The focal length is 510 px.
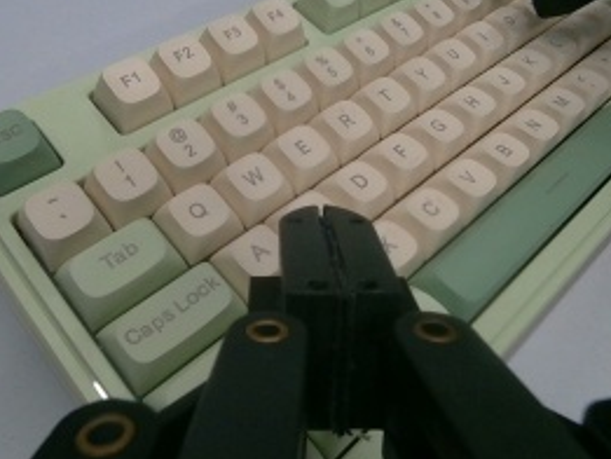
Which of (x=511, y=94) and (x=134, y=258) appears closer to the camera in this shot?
(x=134, y=258)

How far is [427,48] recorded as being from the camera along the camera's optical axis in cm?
19.0

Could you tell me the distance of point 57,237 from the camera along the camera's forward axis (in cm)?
11.7

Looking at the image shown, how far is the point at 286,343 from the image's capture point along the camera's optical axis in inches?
2.58

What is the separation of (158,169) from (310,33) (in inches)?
3.28

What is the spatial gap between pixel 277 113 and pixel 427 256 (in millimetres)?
61

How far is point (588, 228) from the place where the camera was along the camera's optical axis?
161 millimetres

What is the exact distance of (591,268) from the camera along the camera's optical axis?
0.18 meters

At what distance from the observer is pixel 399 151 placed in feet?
0.51

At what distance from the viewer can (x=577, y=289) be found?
0.17 m

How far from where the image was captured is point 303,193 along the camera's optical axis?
14.8 cm

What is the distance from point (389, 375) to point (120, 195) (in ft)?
0.28

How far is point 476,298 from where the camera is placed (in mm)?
136

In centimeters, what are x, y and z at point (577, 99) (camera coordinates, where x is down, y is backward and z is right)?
(-4.6, -18.4, 9.5)

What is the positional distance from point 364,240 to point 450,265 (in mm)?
60

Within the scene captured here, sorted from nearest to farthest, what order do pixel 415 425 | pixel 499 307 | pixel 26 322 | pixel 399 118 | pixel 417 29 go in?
pixel 415 425 < pixel 26 322 < pixel 499 307 < pixel 399 118 < pixel 417 29

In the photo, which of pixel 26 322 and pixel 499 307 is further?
pixel 499 307

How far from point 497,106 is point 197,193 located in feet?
0.35

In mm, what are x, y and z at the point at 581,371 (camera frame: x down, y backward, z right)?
(42, -158, 82)

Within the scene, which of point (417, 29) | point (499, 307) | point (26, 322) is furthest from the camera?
point (417, 29)

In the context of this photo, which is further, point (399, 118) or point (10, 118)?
point (399, 118)

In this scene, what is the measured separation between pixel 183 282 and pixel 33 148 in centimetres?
5.3

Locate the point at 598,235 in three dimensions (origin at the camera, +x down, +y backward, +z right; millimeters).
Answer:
(2, -161, 89)
